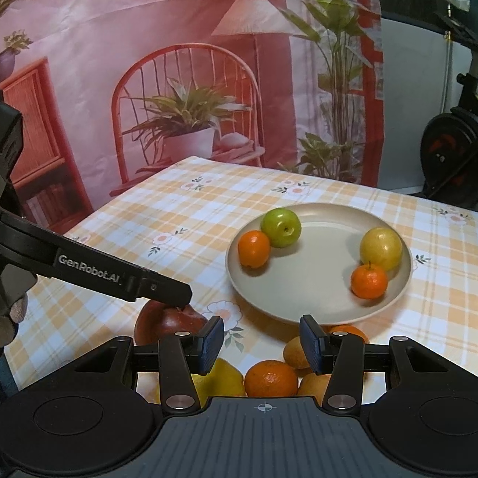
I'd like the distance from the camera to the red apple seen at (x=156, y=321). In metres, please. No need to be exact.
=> 0.19 metres.
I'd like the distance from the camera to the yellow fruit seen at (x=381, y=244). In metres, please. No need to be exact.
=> 0.25 metres.
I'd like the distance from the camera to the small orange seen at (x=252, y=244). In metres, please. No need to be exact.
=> 0.29 metres.
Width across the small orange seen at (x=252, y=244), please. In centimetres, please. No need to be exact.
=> 3 centimetres.
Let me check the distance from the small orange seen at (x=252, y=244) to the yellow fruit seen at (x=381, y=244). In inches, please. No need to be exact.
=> 5 inches.
